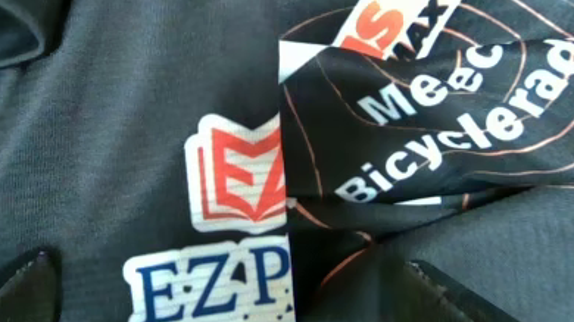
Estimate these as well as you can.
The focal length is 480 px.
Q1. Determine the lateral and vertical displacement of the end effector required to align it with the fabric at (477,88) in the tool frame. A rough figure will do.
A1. 0.05 metres to the right; 0.03 metres up

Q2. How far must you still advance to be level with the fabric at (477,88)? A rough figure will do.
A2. 0.02 metres

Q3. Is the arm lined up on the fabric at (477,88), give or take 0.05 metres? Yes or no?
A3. no

